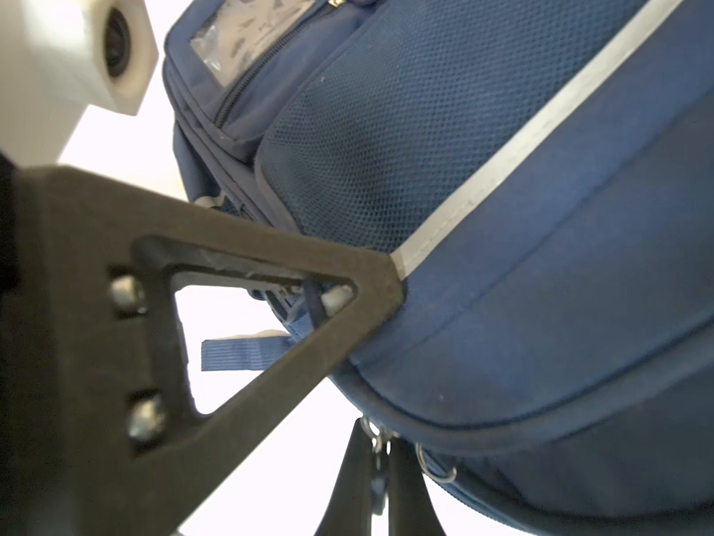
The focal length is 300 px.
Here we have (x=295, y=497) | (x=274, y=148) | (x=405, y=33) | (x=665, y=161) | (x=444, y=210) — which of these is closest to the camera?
(x=665, y=161)

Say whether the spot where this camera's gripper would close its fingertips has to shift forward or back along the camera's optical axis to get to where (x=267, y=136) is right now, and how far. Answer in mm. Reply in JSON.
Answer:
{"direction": "forward", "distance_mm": 52}

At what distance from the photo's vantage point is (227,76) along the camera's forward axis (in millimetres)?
187

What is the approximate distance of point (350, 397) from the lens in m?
0.090

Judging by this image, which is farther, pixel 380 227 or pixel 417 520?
pixel 380 227

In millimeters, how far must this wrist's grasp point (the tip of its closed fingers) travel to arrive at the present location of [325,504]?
165

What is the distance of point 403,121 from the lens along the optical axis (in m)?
0.102

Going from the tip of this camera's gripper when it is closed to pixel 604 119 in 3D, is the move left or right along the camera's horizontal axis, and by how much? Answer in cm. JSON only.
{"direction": "right", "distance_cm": 4.9}

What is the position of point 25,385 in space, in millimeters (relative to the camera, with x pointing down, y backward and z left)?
(14, -41, 42)

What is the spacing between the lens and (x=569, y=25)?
7.4 centimetres

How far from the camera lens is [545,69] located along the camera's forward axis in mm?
75

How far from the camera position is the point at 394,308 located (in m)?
0.087

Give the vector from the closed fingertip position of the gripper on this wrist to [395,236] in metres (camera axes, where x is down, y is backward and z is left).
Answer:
(-0.059, -0.002, -0.007)

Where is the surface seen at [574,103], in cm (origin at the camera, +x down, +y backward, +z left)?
(-3.6, -6.8, -5.2)

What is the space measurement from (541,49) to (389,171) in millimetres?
51

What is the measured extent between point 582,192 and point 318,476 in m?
0.236

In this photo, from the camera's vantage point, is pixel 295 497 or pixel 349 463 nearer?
pixel 349 463

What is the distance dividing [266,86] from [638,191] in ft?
0.569

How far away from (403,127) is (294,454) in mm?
227

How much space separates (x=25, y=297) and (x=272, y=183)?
10.5 centimetres

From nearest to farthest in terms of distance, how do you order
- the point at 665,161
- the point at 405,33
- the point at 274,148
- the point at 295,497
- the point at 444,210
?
the point at 665,161 < the point at 444,210 < the point at 405,33 < the point at 274,148 < the point at 295,497

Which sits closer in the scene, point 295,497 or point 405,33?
point 405,33

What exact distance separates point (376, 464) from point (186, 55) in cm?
25.1

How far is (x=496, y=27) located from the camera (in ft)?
0.287

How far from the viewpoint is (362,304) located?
7.9 centimetres

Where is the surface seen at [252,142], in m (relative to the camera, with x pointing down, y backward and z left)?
(-0.061, -0.159, 0.054)

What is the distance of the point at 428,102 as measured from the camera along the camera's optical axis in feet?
0.319
